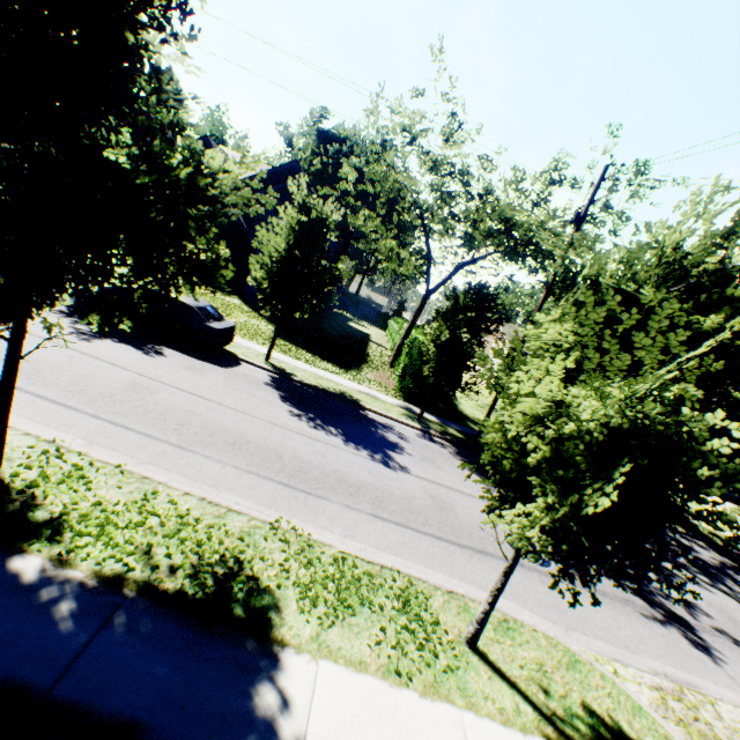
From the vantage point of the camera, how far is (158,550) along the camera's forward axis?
4758mm

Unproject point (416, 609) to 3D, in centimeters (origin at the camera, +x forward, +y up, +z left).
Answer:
(546, -354, -69)

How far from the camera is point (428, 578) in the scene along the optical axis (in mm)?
6297

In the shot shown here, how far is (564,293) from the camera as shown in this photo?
2368 inches

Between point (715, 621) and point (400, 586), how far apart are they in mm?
9039

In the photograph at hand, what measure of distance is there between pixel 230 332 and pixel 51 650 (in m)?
12.1

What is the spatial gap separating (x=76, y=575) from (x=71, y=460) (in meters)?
2.29

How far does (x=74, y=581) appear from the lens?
4000 mm

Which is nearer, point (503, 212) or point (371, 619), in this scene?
point (371, 619)

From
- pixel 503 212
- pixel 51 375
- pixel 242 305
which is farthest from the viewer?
pixel 242 305

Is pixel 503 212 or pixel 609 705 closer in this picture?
pixel 609 705

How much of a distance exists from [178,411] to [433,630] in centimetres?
700

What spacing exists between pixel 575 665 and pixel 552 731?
1540mm

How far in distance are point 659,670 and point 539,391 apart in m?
6.57

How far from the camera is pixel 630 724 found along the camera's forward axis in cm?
504

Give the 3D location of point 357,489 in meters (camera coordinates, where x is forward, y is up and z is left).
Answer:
(8.48, -2.74, 0.28)

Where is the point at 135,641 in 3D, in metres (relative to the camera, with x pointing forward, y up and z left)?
(3.68, -2.69, 2.33)

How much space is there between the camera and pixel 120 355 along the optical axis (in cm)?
1053

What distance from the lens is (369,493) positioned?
8.53 m

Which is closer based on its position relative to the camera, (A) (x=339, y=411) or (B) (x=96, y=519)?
(B) (x=96, y=519)

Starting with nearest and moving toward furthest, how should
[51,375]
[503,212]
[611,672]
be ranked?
1. [611,672]
2. [51,375]
3. [503,212]

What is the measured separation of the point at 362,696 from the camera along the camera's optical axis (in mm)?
4012

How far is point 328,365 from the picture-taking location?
19922 millimetres
